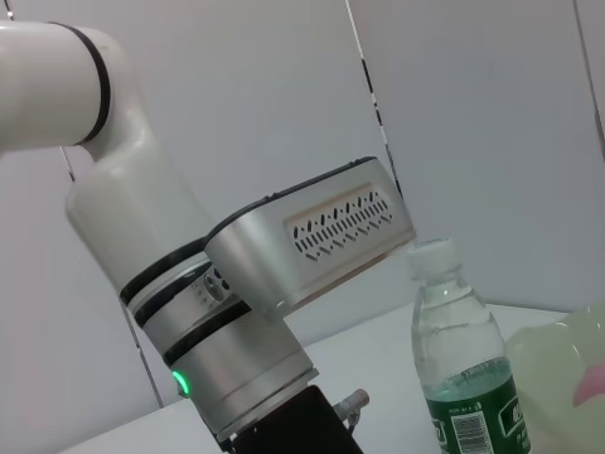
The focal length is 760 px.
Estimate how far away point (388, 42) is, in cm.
98.7
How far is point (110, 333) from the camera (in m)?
0.933
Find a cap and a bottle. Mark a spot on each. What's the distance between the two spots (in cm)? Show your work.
Cap: pixel (434, 257), depth ≈ 46.9 cm
Bottle: pixel (459, 352), depth ≈ 47.6 cm
Gap across the image ≈ 6.1 cm
Depth gap = 47.6 - 46.9 = 0.7 cm
Straight-line distance = √(gap across the image² + depth gap²) = √(6.1² + 0.7²) = 6.1 cm
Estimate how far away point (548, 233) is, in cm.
85.3
